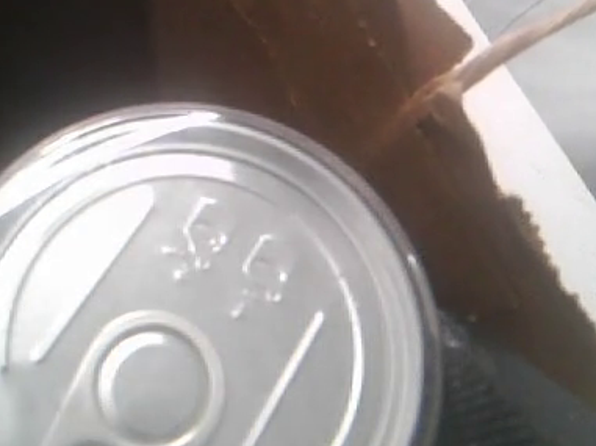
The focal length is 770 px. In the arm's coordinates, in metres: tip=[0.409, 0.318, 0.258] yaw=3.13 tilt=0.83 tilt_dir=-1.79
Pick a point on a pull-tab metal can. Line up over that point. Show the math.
Pull-tab metal can: pixel (180, 343)
Going straight down, the gripper lands at: (182, 356)
Gap right in the picture ≈ -0.008 m
Gap up in the picture ≈ -0.006 m
Picture right, in the arm's axes = (cos(yaw), sin(yaw)) = (cos(3.13), sin(3.13)) = (-1.000, 0.012)
Picture up, in the arm's axes = (-sin(yaw), cos(yaw)) = (-0.012, -1.000)
Move = gap right × picture right + gap up × picture up = -0.008 × (-1.000, 0.012) + (-0.006) × (-0.012, -1.000) = (0.008, 0.006) m
New position = tip + move = (0.409, 0.318) + (0.008, 0.006) = (0.417, 0.324) m
Length of the move = √(0.008² + 0.006²) = 0.010 m
Lined up before the move (within 0.02 m)? 0.010 < 0.02, so yes
